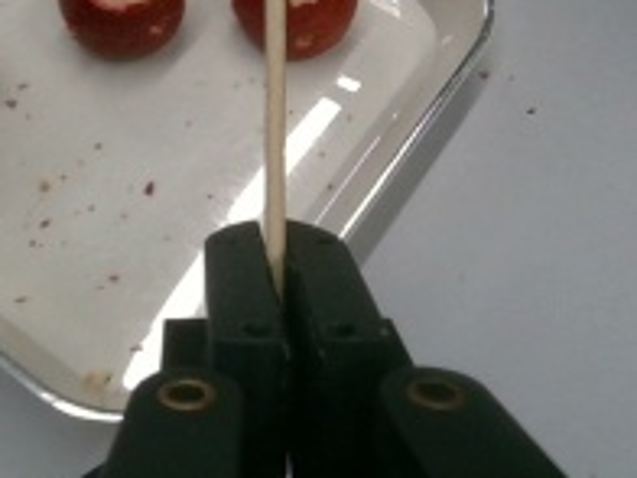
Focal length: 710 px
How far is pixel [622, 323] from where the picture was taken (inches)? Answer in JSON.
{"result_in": 6.7}

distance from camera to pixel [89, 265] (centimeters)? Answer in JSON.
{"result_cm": 15.3}

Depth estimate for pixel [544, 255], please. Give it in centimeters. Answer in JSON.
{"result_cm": 17.4}

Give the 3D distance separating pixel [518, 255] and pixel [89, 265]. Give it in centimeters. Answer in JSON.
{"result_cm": 9.9}

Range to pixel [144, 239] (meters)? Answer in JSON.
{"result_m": 0.157}

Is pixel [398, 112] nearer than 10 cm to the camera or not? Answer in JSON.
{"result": false}

